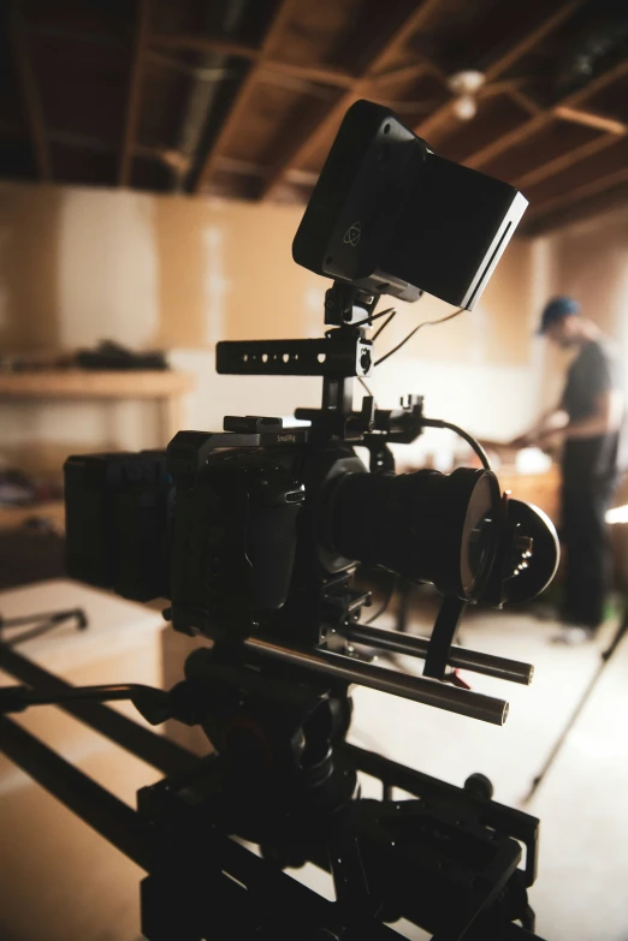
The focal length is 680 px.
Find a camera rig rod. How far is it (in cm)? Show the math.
Location: (384, 680)
Edge pixels: (244, 642), (507, 714)
Size in pixels = √((507 - 244)² + (714 - 642)²) = 273 px
True size ≈ 18.2 cm
Depth = focal length × true size / size in pixels = 680 × 18.2 / 273 = 45.3 cm
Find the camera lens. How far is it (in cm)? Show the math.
Location: (421, 525)
Edge pixels: (329, 508), (498, 540)
Size in pixels = √((498 - 329)² + (540 - 508)²) = 172 px
True size ≈ 12.3 cm
Depth = focal length × true size / size in pixels = 680 × 12.3 / 172 = 48.6 cm
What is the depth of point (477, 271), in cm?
49.2
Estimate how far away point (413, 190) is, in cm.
50.0
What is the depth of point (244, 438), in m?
0.469
